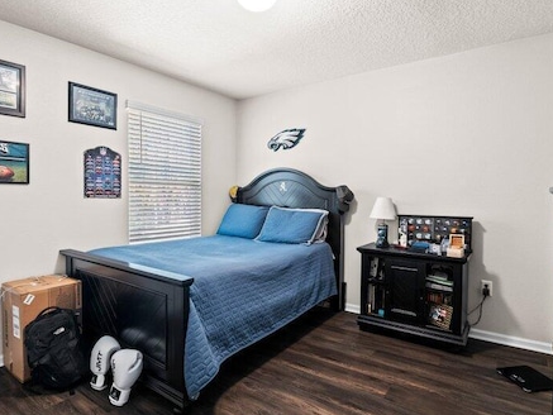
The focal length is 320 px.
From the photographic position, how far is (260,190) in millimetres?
4009

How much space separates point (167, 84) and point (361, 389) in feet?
10.8

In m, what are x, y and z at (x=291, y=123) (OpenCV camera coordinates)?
(0.18, -1.00, 3.82)

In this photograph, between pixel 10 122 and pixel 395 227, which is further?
pixel 395 227

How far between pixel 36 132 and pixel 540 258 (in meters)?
4.01

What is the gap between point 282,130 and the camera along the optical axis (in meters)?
3.89

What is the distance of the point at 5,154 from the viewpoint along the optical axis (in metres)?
2.35

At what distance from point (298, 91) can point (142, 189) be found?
203 cm

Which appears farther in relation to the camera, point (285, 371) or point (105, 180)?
point (105, 180)

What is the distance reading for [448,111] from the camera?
2.85 m

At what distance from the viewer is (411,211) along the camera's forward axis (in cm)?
306

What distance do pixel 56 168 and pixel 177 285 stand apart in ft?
5.52

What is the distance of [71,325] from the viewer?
2159 mm

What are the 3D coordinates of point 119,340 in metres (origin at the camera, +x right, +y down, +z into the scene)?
(-1.03, 0.88, 2.18)

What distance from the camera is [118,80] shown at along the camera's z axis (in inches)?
118

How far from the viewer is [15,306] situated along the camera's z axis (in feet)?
7.09

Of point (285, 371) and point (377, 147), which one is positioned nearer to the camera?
point (285, 371)

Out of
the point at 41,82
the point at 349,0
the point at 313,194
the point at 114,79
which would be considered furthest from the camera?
the point at 313,194

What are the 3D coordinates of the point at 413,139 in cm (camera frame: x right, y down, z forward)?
(130, -64, 304)

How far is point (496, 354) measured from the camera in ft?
8.11

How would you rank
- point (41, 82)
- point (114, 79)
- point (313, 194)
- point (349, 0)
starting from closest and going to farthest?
1. point (349, 0)
2. point (41, 82)
3. point (114, 79)
4. point (313, 194)

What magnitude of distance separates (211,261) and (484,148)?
2423mm

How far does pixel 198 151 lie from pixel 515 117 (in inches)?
123
